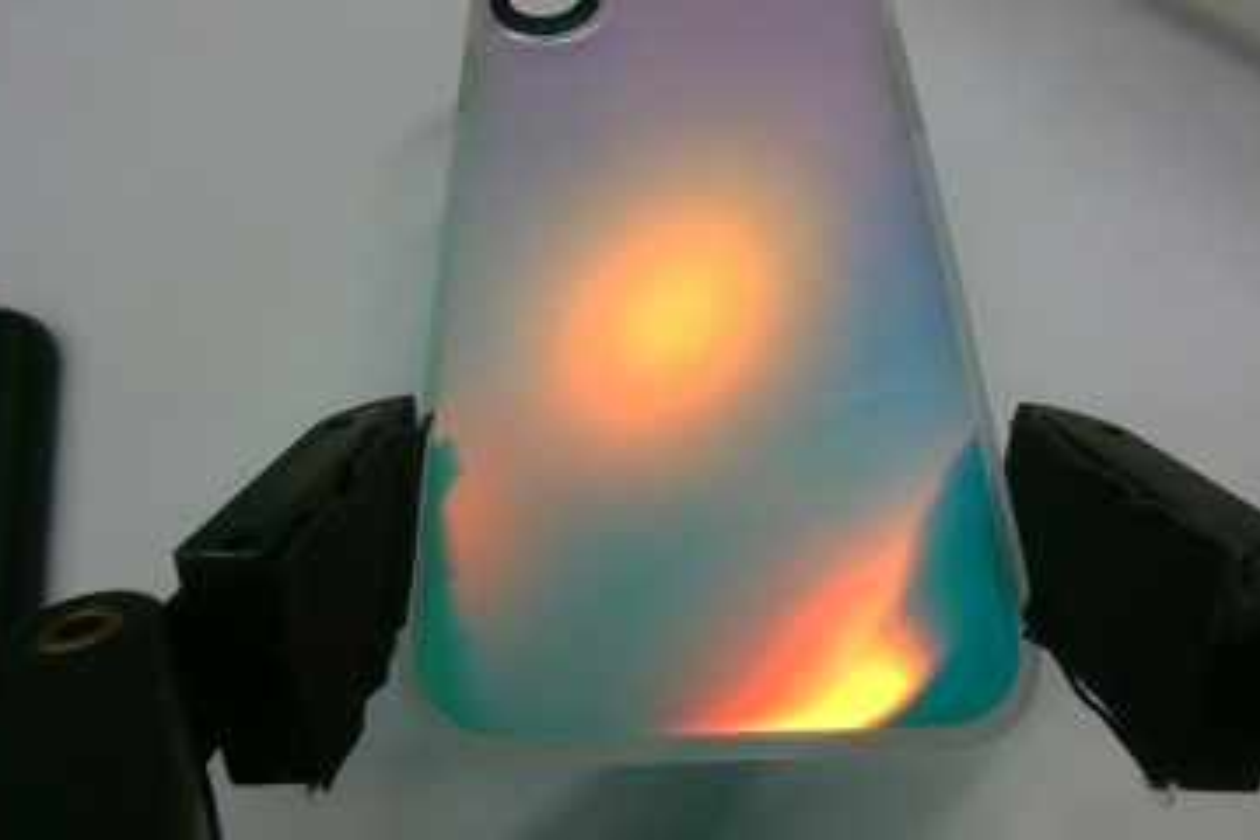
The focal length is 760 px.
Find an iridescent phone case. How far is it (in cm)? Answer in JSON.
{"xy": [715, 586], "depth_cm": 9.3}
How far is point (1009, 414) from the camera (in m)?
0.150
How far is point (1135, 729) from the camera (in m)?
0.075
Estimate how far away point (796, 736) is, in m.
0.088
